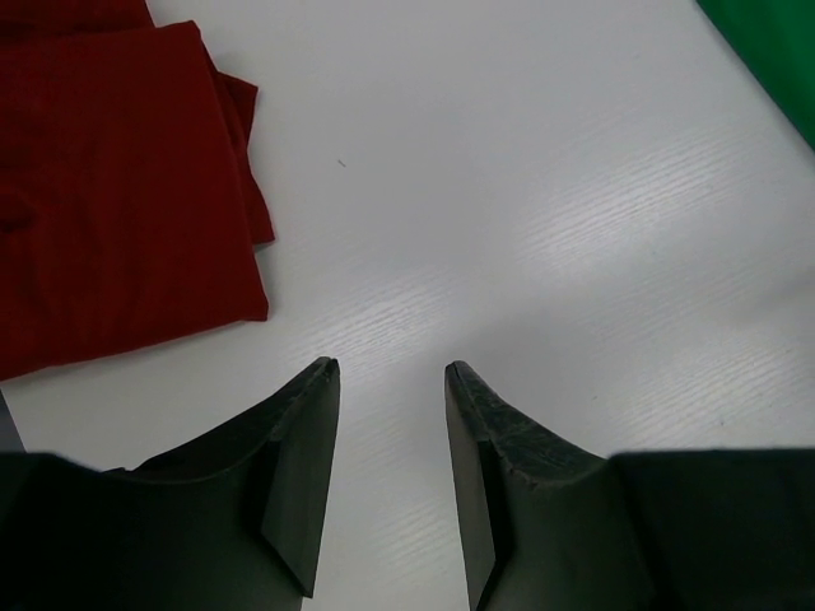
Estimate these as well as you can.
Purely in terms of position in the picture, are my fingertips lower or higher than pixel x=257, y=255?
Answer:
Lower.
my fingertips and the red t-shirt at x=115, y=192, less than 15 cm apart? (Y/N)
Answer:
N.
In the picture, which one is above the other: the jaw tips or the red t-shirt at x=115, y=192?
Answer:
The red t-shirt at x=115, y=192.
